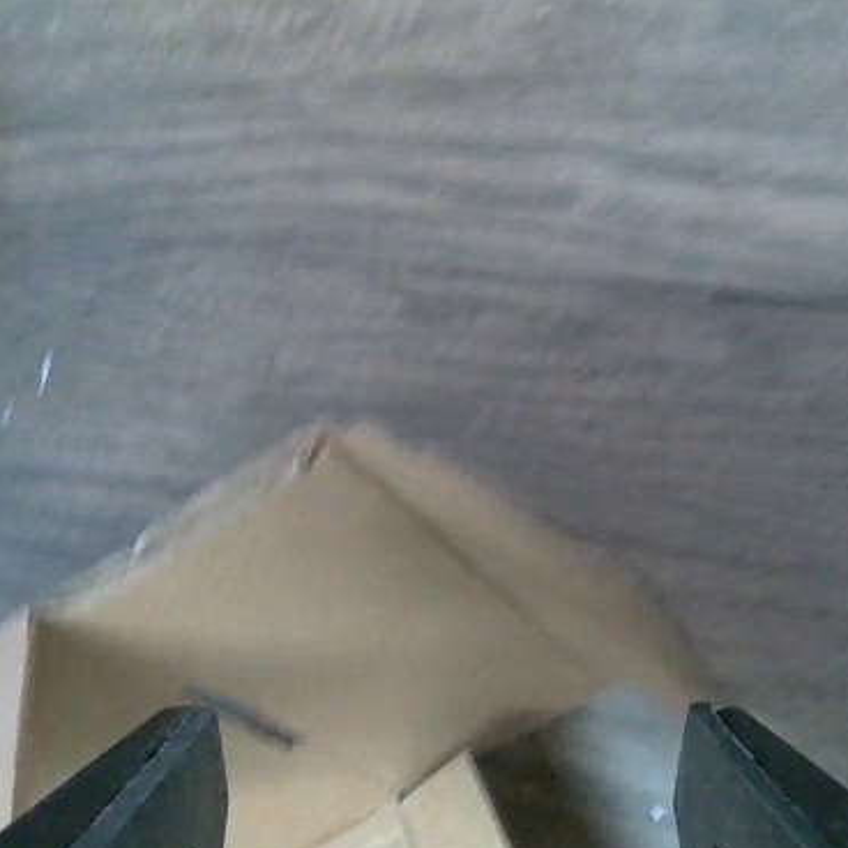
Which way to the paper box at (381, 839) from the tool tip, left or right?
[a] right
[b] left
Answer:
b
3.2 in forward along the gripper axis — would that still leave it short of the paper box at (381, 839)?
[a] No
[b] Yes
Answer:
a
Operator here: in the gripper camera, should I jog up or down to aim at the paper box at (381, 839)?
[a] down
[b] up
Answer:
a
